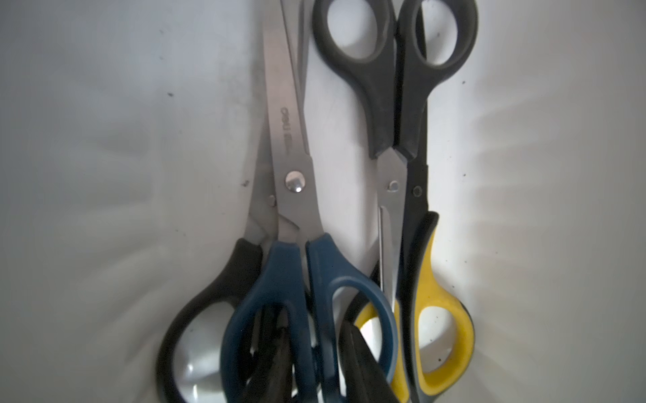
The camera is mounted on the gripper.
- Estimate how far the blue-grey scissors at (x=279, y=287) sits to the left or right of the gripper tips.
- left 0.6 in
